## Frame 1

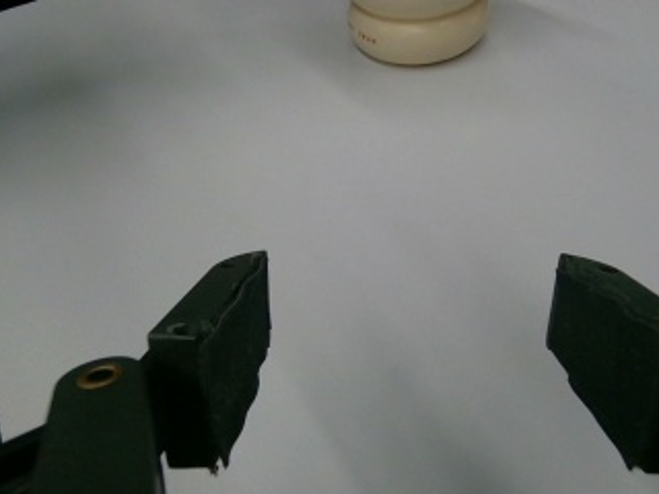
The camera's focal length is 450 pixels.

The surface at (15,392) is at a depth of 20.8cm.
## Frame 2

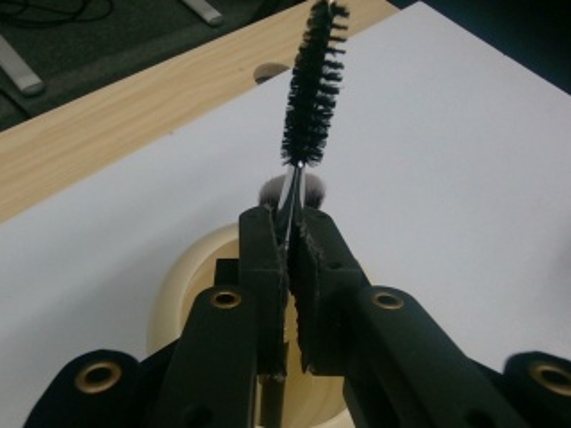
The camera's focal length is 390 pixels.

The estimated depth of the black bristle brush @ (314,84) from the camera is 9.4cm.
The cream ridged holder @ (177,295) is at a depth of 14.9cm.
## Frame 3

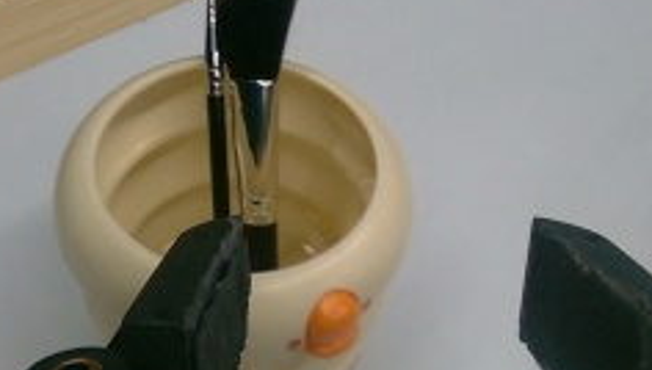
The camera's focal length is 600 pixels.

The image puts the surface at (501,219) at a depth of 29.5cm.
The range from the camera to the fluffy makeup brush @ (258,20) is 17.3cm.
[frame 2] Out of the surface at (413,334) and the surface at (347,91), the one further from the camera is the surface at (347,91).
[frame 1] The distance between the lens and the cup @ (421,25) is 28.6cm.
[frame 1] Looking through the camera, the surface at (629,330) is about 7.0cm away.
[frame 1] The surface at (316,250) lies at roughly 22.8cm from the camera.
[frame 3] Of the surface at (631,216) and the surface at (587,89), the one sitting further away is the surface at (587,89).
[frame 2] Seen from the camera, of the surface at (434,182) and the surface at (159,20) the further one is the surface at (159,20).
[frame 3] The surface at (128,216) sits 21.0cm from the camera.
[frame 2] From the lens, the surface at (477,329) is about 28.6cm away.
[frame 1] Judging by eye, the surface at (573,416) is 15.9cm from the camera.
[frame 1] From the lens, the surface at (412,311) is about 19.7cm away.
